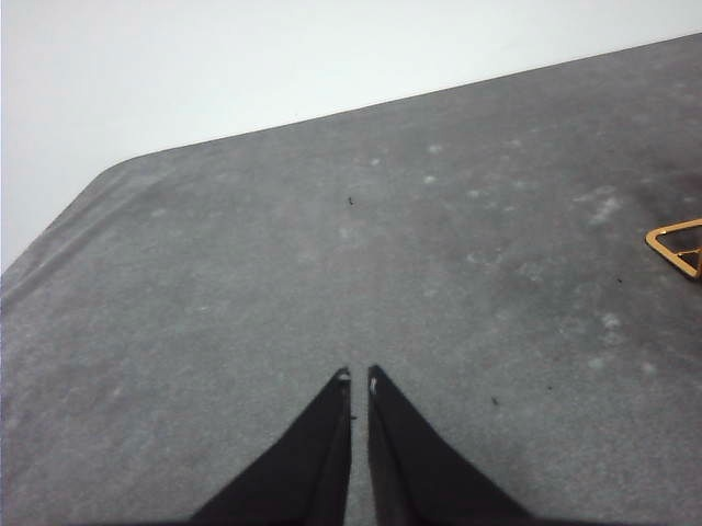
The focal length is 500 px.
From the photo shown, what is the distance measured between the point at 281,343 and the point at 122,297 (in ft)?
0.559

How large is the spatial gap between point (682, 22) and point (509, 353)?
62.8cm

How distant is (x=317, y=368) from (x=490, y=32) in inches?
21.39

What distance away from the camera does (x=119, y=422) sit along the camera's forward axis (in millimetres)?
297

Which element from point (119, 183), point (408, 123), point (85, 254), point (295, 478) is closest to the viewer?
point (295, 478)

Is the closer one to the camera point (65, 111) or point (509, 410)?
point (509, 410)

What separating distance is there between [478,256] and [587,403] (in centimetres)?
13.8

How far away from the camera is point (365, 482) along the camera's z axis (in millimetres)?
231

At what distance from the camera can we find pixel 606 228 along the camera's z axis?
353 mm

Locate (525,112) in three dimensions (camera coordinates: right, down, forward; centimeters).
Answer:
(18.7, -17.0, 56.1)

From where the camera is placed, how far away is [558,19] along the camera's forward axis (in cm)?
64.5

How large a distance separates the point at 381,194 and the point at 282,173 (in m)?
0.147

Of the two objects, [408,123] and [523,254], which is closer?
[523,254]

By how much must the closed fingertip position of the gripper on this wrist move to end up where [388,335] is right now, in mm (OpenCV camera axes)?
(17, 15, 186)

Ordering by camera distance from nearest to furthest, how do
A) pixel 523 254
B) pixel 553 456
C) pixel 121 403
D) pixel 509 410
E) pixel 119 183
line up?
pixel 553 456 → pixel 509 410 → pixel 121 403 → pixel 523 254 → pixel 119 183

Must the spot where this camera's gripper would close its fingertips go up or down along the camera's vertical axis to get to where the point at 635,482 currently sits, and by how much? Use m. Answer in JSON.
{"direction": "down", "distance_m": 0.061}

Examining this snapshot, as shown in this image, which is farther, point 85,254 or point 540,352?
point 85,254

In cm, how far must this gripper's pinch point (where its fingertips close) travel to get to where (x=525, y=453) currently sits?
14.1

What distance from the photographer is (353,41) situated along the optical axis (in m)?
0.650

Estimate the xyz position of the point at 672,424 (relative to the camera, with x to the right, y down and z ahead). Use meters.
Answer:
(0.141, 0.072, 0.225)

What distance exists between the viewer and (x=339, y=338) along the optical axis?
0.317m

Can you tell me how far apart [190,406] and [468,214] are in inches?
9.94

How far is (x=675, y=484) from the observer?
7.98 inches

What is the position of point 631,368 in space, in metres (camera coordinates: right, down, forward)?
(0.138, 0.053, 0.254)

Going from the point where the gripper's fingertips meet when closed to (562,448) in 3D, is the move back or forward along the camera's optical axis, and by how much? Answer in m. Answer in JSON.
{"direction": "forward", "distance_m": 0.103}

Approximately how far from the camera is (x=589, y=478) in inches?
8.36

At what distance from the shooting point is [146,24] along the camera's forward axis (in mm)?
629
